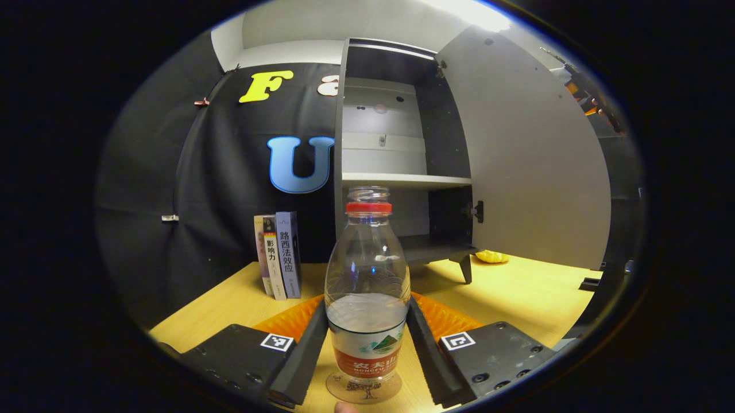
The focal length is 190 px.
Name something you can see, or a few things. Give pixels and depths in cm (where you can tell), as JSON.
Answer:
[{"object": "table", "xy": [534, 292]}, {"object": "bottle", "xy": [367, 287], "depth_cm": 9.9}, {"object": "cabinet", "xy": [396, 155], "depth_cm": 67.9}]

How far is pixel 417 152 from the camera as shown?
2.294 feet

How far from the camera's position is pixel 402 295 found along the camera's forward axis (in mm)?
105

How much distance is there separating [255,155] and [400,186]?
0.659m

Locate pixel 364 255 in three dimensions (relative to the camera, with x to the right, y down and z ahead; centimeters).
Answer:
(-0.1, 3.2, 10.6)

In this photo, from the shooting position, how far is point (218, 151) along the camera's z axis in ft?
2.064

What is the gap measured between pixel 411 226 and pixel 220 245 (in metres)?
0.858

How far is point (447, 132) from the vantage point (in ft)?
1.731

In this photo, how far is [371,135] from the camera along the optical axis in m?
0.655

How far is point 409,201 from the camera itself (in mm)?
661

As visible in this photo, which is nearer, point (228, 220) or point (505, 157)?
point (505, 157)

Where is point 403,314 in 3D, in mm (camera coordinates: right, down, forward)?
(25, 80, 103)

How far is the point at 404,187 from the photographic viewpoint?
1.707 ft

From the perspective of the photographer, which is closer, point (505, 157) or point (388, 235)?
point (388, 235)

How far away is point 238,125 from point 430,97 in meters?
0.898

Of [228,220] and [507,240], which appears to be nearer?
[507,240]

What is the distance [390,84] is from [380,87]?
0.066 metres

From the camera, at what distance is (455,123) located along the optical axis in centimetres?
47.6
